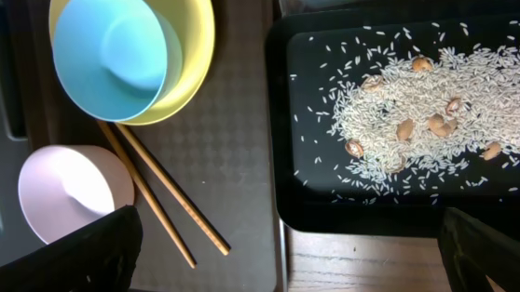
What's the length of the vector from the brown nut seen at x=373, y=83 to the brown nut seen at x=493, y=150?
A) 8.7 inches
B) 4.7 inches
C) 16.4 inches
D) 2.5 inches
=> B)
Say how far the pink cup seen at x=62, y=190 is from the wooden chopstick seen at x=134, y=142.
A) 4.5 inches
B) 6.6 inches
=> A)
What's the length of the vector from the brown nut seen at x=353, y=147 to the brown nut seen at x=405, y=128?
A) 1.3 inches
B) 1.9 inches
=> B)
